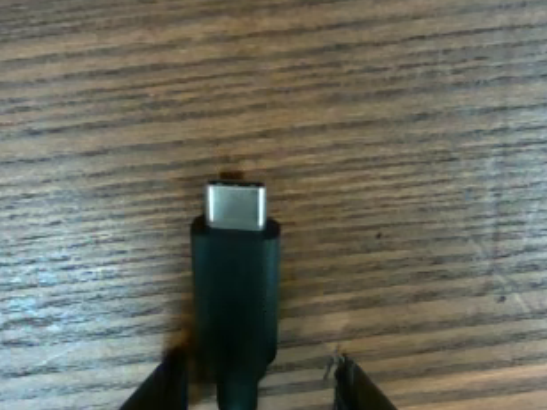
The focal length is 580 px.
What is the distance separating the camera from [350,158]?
79mm

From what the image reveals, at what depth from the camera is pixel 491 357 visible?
0.317ft

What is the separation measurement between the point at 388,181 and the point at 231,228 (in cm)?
2.3

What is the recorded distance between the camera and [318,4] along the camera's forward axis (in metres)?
0.069

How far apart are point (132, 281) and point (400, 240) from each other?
0.133 feet

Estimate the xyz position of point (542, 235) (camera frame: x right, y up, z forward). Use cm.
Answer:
(4.0, -0.4, 8.6)

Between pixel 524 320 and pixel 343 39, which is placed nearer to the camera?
pixel 343 39

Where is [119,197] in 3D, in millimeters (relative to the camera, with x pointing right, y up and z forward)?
(-22, 1, 80)

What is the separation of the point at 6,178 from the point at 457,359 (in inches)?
2.97

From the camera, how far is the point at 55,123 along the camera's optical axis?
0.075 metres

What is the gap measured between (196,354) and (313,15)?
2.21 inches

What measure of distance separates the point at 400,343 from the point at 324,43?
50 mm

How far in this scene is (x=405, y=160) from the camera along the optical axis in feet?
0.261

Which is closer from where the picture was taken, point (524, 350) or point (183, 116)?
point (183, 116)

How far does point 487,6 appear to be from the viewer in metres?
0.071

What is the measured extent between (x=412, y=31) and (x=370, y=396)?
0.159 ft

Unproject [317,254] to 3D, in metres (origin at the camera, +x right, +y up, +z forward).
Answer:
(0.006, -0.007, 0.086)

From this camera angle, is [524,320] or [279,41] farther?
[524,320]

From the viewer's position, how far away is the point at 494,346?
0.314 ft

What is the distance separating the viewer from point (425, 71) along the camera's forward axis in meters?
0.074

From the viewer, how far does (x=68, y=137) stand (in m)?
0.076
